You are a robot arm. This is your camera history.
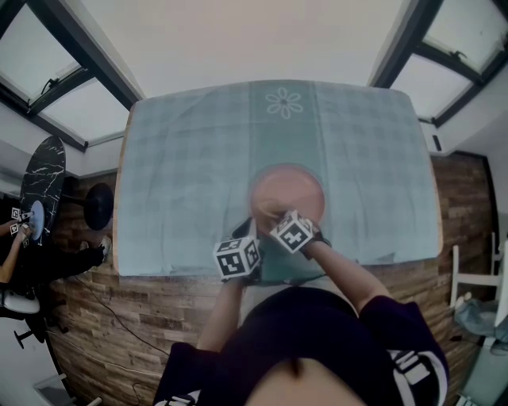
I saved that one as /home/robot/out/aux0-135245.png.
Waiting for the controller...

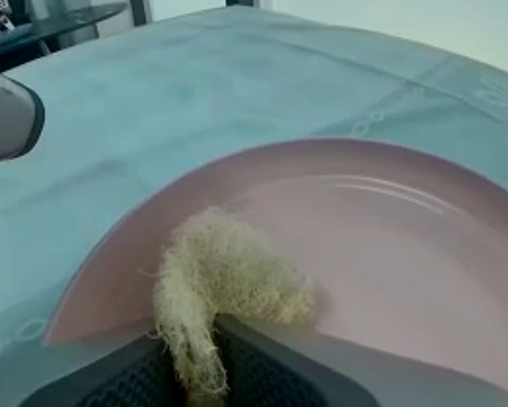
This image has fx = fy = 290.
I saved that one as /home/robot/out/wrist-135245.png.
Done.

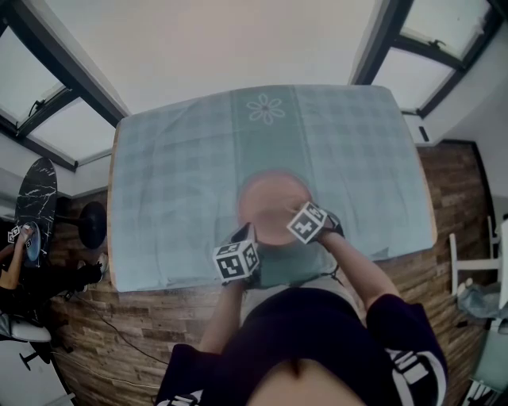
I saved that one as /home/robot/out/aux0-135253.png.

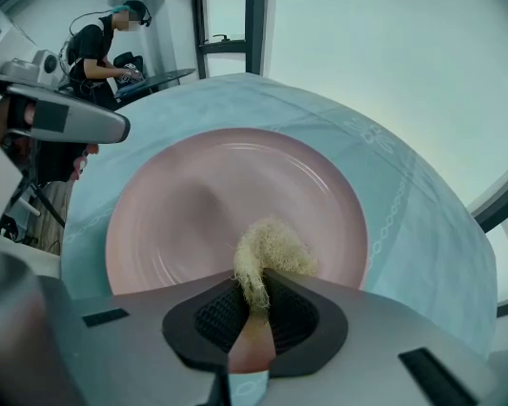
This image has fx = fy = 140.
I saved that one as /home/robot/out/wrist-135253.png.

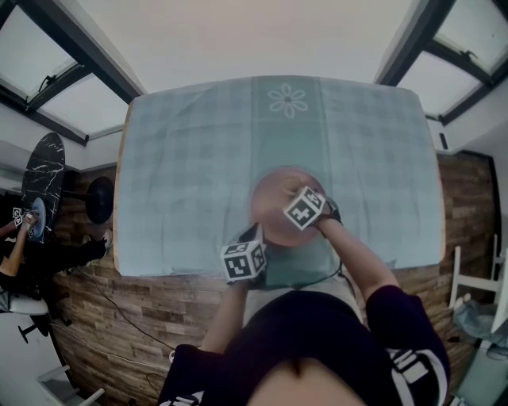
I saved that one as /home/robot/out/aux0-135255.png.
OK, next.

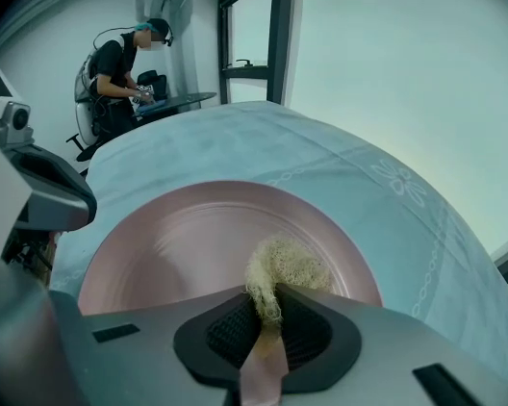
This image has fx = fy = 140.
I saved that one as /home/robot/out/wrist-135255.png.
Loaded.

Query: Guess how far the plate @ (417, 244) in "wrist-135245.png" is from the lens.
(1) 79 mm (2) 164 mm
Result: 2
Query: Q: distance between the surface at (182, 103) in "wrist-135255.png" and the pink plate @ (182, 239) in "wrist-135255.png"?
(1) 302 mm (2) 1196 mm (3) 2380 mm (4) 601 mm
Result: 2
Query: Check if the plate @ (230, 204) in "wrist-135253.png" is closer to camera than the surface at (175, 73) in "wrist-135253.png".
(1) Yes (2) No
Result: 1
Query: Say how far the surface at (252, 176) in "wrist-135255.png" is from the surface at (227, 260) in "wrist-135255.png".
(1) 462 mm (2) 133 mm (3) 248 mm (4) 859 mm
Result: 2
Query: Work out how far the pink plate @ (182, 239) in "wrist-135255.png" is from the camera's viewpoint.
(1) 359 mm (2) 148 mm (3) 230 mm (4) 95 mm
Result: 2
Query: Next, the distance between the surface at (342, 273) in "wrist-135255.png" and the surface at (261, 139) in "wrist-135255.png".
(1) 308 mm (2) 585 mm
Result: 1
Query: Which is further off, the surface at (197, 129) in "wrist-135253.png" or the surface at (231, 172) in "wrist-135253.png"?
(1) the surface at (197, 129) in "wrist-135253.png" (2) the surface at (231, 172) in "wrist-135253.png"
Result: 1
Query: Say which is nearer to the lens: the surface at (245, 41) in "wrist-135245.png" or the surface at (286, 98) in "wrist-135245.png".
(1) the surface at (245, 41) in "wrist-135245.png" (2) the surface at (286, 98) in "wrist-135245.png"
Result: 2
